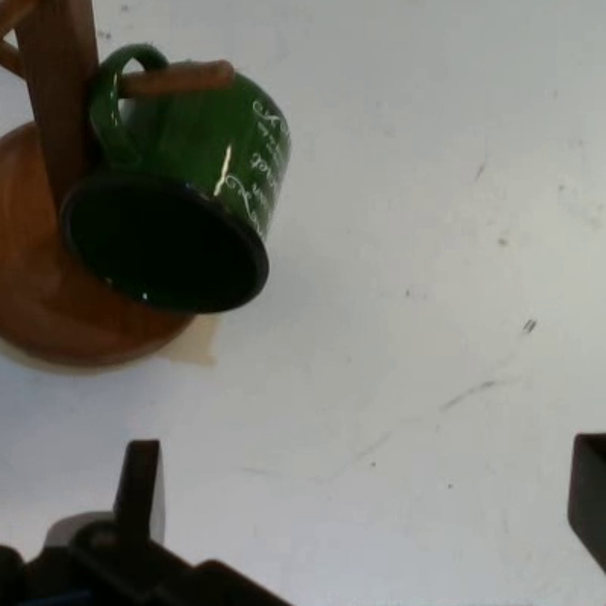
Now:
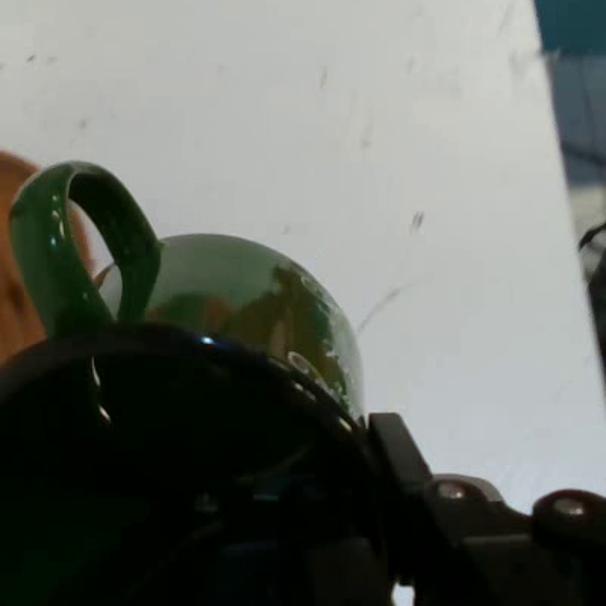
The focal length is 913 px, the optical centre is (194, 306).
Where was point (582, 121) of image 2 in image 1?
out of view
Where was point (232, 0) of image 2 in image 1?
[416, 75]
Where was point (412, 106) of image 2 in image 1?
[552, 225]
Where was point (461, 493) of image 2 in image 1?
on the gripper
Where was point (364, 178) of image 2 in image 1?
[491, 272]
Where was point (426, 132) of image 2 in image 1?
[558, 252]
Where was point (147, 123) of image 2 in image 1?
[307, 155]
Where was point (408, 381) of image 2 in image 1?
[480, 466]
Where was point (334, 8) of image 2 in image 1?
[505, 114]
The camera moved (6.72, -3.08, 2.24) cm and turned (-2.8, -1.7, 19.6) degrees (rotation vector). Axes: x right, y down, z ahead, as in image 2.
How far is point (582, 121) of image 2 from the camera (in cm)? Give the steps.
Match in image 1: out of view, so can't triangulate
Depth by eye ~ 110.7 cm
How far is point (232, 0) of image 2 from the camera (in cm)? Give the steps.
Match in image 1: (416, 75)
Lens distortion: small
With the camera's turn undone = (416, 75) rotated by (2.8, 1.7, -19.6) degrees = (348, -41)
Parallax in x = 348 - 232 = 116 px
Pixels from centre = 348 - 194 = 154 px
Depth = (focal length * move right - pixels from centre * move ahead) / parallax = (913 * 6.72 - 154 * 2.24) / 116 = (6135.36 - 344.96) / 116 = 5790.4 / 116 = 49.9 cm
